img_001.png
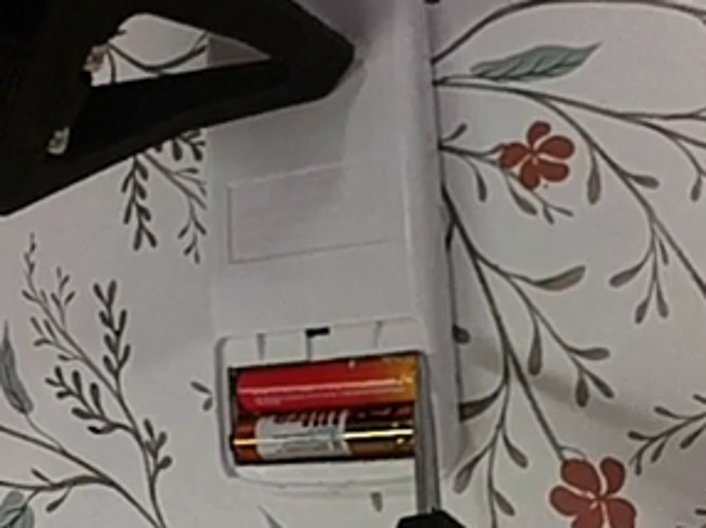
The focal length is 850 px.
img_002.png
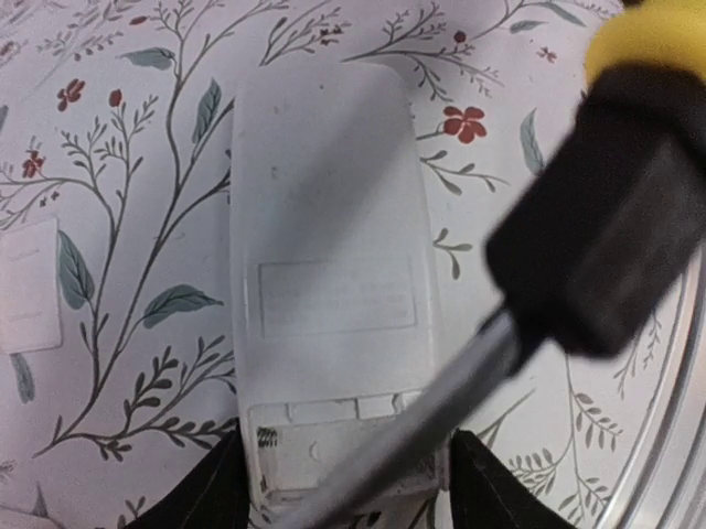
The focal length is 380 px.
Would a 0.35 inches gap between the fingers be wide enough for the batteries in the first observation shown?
Nope.
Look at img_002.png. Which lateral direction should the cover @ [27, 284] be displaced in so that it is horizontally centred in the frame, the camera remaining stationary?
Right.
